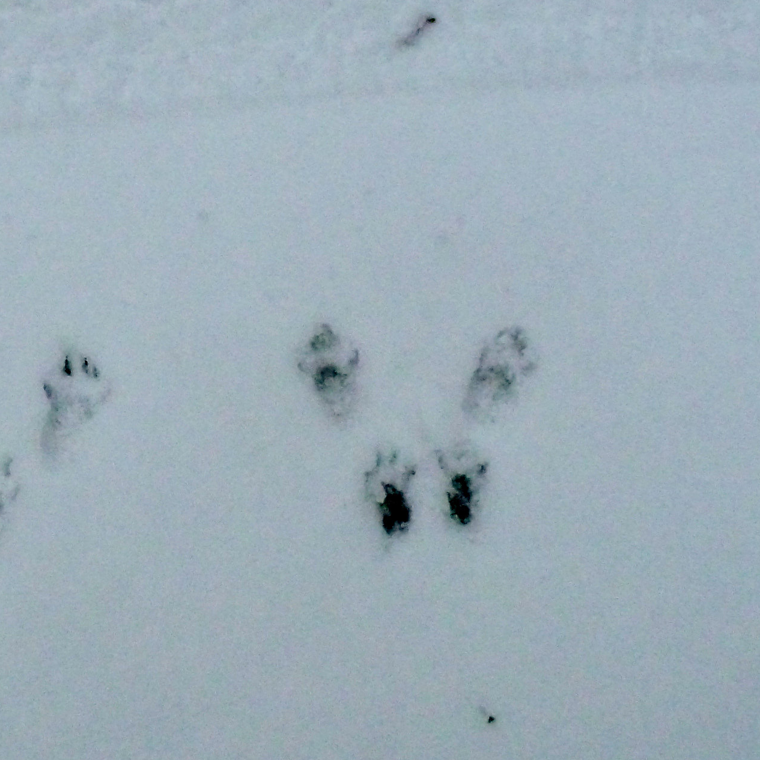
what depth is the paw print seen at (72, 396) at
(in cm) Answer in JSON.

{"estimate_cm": 70.2}

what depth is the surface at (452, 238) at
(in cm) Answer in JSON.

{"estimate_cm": 72.4}

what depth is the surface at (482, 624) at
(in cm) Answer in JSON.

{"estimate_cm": 67.5}

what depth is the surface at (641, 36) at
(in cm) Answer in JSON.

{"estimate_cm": 75.4}

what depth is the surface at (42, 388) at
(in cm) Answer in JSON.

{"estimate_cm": 70.3}

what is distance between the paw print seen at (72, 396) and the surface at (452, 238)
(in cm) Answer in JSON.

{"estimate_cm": 19.9}

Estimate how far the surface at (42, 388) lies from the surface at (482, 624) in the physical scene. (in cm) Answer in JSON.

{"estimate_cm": 22.9}

